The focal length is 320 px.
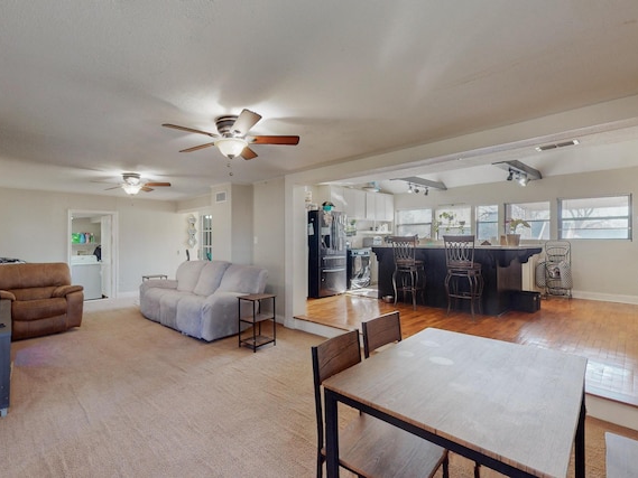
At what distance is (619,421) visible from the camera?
2344 millimetres

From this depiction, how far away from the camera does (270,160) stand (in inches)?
158

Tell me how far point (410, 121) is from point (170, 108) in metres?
1.93

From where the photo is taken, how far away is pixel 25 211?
5.98 metres

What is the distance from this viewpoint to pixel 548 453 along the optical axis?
0.85m

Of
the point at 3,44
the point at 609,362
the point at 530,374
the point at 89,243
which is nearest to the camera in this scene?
the point at 530,374

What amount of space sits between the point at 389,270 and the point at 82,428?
4.72 m

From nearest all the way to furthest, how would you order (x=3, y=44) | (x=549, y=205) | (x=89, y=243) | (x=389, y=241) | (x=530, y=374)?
(x=530, y=374) → (x=3, y=44) → (x=389, y=241) → (x=549, y=205) → (x=89, y=243)

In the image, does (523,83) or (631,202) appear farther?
(631,202)

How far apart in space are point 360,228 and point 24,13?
7.15 metres

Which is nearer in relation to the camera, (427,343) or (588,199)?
(427,343)

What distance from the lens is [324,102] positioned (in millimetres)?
2341

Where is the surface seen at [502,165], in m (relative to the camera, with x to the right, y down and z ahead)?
(3.23, -1.30, 5.67)

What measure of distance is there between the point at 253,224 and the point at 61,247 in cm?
423

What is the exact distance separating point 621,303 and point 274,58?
7.01m

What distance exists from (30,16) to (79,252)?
8029 millimetres

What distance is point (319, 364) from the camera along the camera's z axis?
1.35 metres

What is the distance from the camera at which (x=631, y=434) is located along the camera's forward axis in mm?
2254

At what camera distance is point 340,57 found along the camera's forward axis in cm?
176

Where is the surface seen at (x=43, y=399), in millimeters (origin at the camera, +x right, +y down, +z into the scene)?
(-2302, 1337, 2605)

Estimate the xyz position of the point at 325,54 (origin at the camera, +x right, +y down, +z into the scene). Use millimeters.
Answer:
(34, -1005, 1731)

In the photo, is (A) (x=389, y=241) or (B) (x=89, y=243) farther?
(B) (x=89, y=243)

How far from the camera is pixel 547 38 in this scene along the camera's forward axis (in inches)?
64.0
